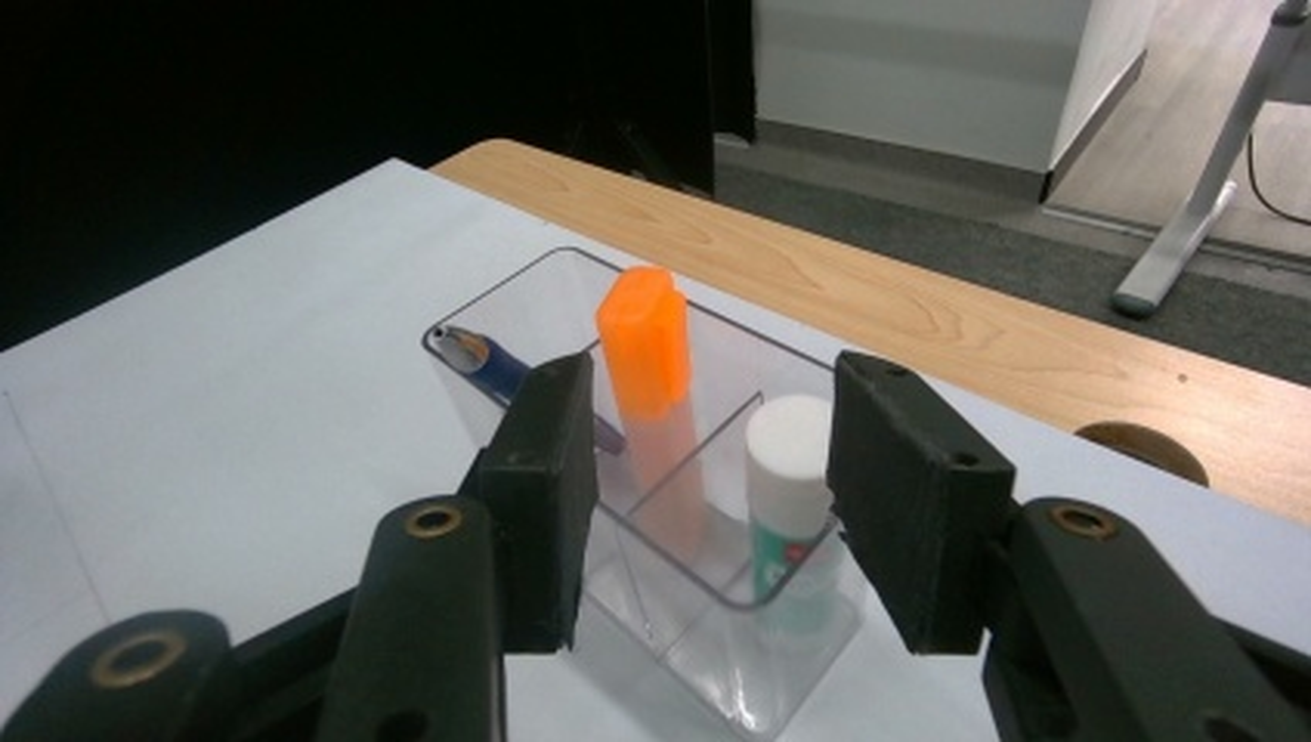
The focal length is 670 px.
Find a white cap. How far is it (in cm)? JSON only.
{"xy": [790, 499], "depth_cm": 14.3}
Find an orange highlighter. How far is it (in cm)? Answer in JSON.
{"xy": [644, 307], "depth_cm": 17.1}
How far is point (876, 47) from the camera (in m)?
1.507
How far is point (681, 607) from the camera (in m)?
0.164
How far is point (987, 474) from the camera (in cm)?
7.0
